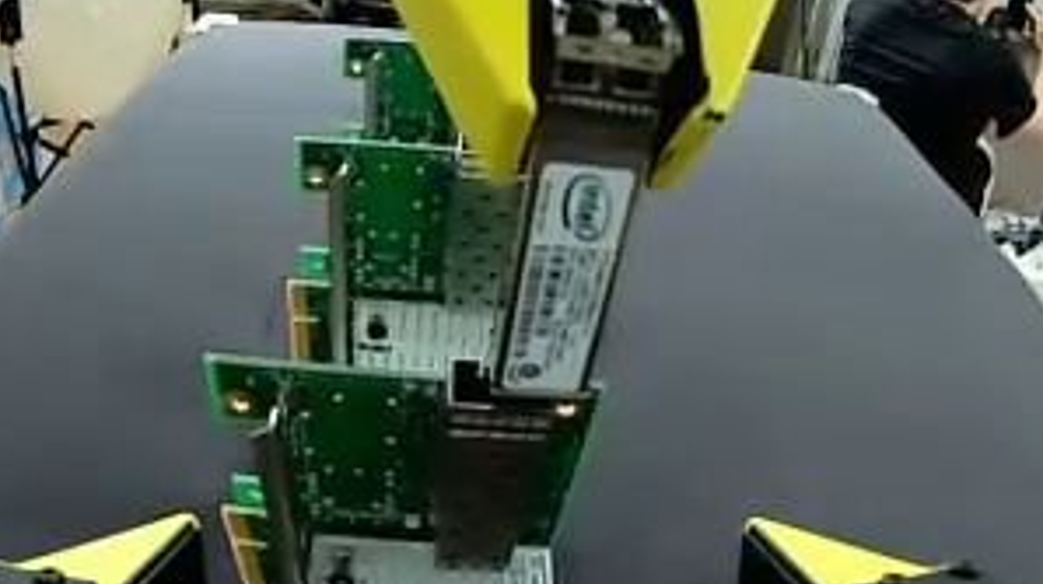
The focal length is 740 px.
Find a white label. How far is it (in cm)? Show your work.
Location: (579, 225)
Edges: (523, 269), (608, 291)
Apparent span = √((608 - 523)² + (291 - 269)²) = 88 px
True span ≈ 1.2 cm
Distance = focal length × true span / apparent span = 740 × 1.2 / 88 = 10.1 cm
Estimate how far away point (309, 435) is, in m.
0.12
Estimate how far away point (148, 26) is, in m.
1.31
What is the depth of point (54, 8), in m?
1.16
